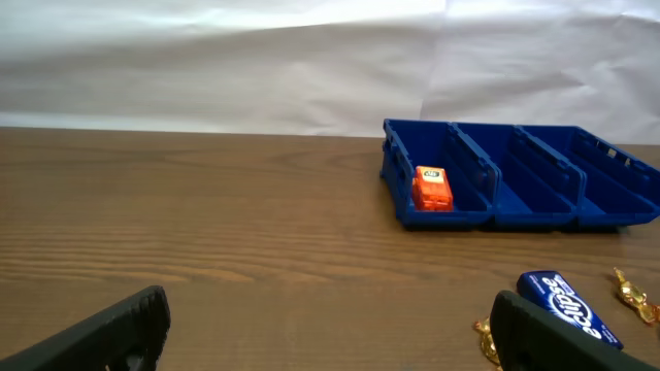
<question>What is the forward (approach-axis) distance from the jaw tips to the gold candy at 631,294? Roughly is fine. Reply in plain English.</question>
<answer>Around 0.18 m forward.</answer>
<question>how far left or right do the fingers have to go to be in line with the blue pack at 543,288
Roughly is fine. Reply in plain English.</question>
<answer>From here, 0.19 m to the right.</answer>
<question>Please say if the orange candy at 431,191 is on the left or right of the tool. Reply in plain English.</question>
<answer>The answer is right.</answer>
